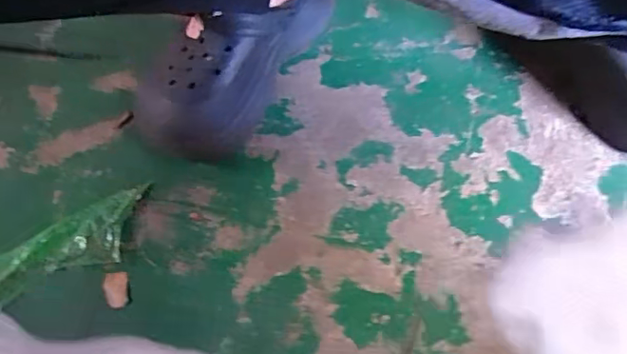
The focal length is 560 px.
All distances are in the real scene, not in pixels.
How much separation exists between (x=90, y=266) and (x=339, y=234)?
0.755 ft

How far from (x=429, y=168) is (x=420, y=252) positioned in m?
0.09

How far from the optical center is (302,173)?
55.0 centimetres

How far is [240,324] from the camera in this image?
19.25 inches

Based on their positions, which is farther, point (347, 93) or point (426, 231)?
point (347, 93)

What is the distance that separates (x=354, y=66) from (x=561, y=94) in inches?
8.36

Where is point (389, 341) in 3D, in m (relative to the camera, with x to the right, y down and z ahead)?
(0.065, 0.139, 0.479)

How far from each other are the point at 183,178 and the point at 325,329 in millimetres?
196

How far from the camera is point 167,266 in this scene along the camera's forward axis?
0.51 metres

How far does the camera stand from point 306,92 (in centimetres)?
58.9

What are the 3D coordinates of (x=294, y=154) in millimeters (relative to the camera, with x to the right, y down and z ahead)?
(-18, -22, 558)

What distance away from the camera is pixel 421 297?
49.2cm

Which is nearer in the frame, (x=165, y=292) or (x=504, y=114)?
(x=165, y=292)

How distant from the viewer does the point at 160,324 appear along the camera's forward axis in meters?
0.49

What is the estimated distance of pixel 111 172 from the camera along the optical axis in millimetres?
554

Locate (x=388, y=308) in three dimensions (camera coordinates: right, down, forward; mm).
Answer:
(65, 114, 491)

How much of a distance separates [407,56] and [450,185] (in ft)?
0.51

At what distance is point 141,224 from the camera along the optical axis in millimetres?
533

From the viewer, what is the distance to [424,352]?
47.3cm

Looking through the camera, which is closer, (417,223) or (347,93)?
(417,223)

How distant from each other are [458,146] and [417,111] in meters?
0.06
